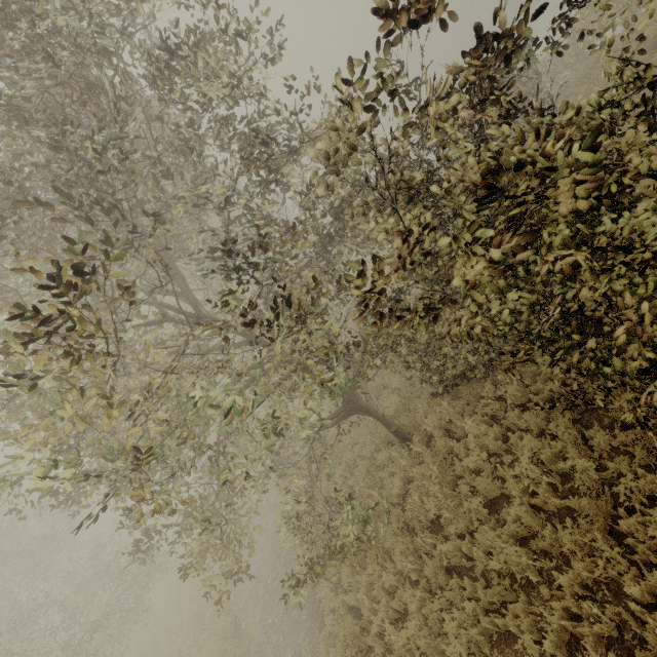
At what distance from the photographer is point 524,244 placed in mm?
2756

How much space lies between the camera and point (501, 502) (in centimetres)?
625

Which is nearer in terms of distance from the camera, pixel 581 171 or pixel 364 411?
pixel 581 171

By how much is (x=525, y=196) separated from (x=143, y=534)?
8.13 metres

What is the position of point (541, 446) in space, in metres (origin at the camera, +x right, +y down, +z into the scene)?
(3.86, 2.13, 5.95)

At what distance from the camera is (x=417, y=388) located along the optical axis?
10297 millimetres

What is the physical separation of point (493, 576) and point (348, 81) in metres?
6.89

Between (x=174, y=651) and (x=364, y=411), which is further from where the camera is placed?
(x=174, y=651)

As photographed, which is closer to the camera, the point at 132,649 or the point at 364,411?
the point at 364,411

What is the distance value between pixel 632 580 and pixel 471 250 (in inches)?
191

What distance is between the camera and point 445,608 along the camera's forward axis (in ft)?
19.2

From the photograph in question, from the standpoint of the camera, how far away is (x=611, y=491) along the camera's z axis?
4.59 meters

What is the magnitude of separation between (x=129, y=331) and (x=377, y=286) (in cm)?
318

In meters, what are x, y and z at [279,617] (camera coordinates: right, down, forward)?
(-1.43, 8.50, 9.66)

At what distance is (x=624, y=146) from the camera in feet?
9.62

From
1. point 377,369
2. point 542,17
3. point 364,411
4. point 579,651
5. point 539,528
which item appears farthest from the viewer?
point 542,17

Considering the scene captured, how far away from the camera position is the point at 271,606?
33.9 feet

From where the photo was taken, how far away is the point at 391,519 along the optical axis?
743 cm

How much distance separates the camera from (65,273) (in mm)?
2471

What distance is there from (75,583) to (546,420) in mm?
19546

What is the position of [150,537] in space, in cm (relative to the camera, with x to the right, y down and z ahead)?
(-351, 411, 647)

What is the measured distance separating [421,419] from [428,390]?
3.21 ft

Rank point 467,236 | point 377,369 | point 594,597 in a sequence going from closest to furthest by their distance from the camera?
point 467,236 < point 594,597 < point 377,369
